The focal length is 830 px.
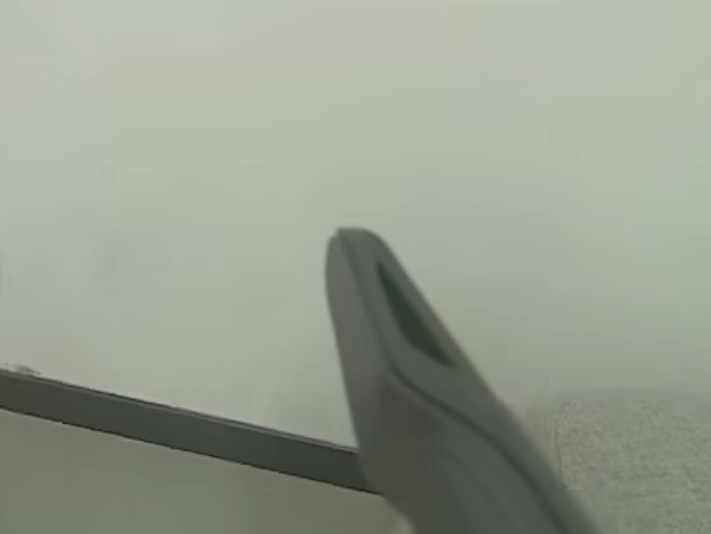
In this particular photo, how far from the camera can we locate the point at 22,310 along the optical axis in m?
0.69

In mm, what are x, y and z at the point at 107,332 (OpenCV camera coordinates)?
(-215, 57, 706)

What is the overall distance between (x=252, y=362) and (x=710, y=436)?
40.1cm

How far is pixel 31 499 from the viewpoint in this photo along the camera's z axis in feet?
2.22

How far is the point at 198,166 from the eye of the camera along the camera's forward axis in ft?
2.06

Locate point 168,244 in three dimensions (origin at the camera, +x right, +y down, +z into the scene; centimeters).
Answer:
(-14.8, -2.0, 66.0)

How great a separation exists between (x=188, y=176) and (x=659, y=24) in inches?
12.73

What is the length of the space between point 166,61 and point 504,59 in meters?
0.23

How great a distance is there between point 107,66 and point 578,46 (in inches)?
12.44

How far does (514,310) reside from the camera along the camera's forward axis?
697mm

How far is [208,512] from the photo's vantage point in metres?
0.73

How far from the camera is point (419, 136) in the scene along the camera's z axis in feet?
2.04

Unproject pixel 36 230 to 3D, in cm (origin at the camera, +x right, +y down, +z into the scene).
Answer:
(-26.0, -3.2, 64.9)

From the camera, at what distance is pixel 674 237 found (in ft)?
2.19

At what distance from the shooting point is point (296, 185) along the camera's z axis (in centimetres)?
63.7

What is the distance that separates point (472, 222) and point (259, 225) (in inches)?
6.16

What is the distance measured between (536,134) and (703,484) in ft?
1.03

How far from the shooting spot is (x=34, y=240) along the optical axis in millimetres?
654
